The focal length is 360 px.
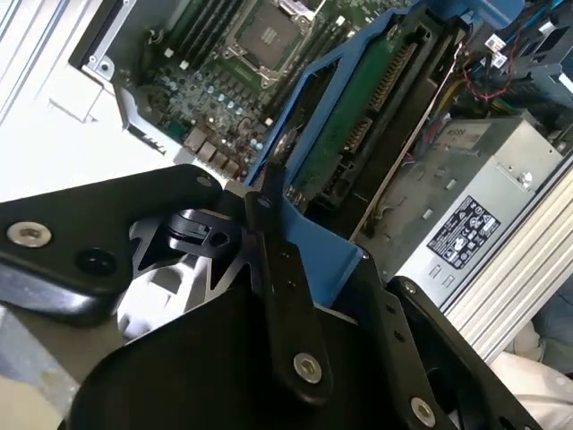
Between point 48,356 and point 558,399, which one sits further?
point 558,399

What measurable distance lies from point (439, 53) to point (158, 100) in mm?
367

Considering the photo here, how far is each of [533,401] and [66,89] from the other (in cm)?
104.3

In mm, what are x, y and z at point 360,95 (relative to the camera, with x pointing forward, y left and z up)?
(155, -33, 52)

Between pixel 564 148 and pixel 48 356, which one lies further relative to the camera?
pixel 564 148

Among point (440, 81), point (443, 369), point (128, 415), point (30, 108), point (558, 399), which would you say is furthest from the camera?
point (558, 399)

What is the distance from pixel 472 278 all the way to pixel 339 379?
344 mm

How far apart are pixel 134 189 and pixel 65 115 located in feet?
0.938

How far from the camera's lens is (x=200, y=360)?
6.6cm

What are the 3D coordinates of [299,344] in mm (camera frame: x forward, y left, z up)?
(70, -3, -26)

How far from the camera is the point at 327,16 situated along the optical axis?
0.425m

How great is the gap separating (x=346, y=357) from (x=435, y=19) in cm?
13.7

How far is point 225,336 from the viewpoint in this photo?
0.074 metres

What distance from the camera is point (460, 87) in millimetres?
414

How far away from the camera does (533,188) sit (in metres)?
0.351

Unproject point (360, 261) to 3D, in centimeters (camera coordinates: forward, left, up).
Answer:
(12.4, -2.6, -1.7)

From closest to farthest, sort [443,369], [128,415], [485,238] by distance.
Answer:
[128,415] → [443,369] → [485,238]

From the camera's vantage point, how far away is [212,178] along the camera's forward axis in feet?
0.383

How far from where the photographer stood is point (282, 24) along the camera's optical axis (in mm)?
422

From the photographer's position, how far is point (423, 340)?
0.106 m

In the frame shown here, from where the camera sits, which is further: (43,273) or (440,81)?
(440,81)

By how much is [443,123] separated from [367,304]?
1.416 ft

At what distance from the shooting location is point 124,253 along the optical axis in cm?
7.4
